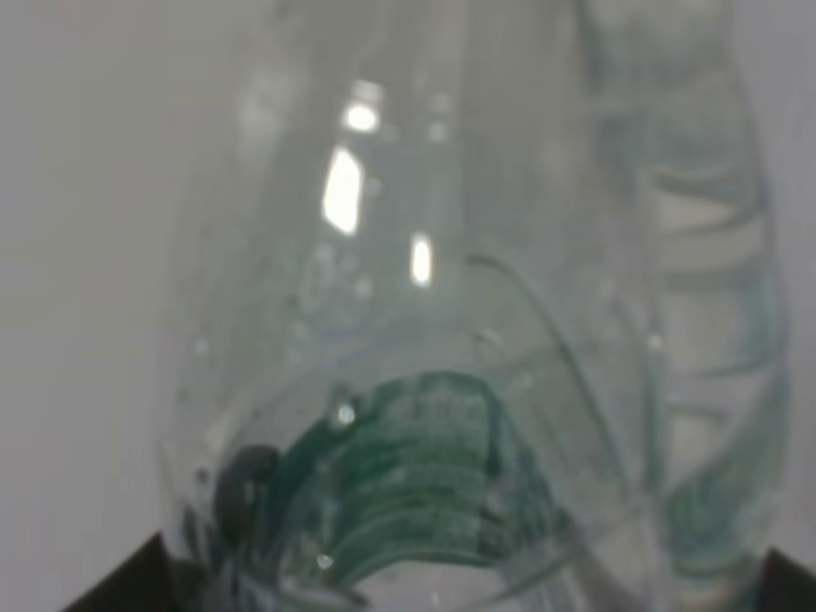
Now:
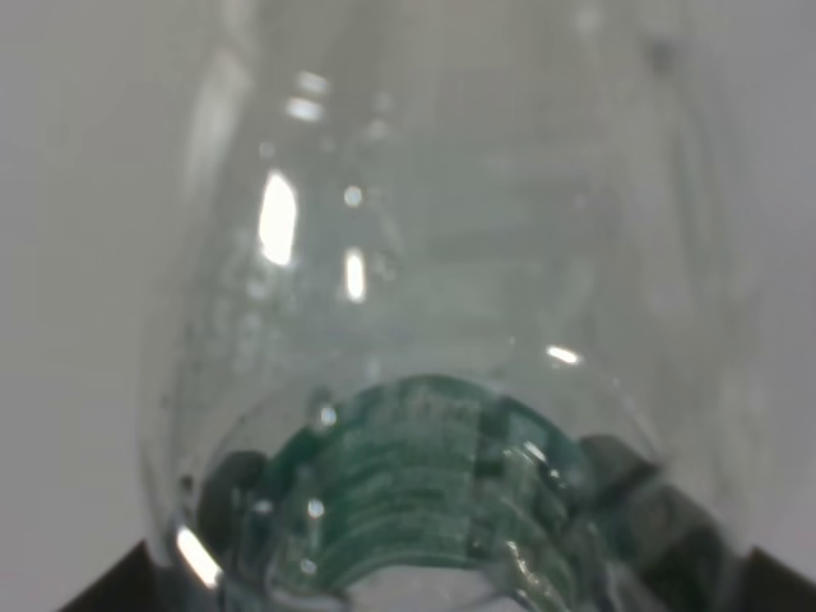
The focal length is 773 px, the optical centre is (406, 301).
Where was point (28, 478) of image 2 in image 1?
out of view
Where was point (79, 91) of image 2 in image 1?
out of view
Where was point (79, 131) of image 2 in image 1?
out of view
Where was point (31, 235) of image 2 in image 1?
out of view
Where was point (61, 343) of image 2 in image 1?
out of view
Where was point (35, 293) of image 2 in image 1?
out of view
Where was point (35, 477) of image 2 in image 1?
out of view
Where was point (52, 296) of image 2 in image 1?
out of view
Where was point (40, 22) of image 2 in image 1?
out of view
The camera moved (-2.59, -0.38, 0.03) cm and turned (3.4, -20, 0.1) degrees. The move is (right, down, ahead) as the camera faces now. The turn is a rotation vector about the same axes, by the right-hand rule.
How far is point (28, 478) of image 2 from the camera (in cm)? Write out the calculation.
In image 1: out of view, so can't triangulate
Depth ≈ 30.5 cm
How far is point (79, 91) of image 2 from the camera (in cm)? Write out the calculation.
In image 1: out of view, so can't triangulate
Depth ≈ 30.0 cm
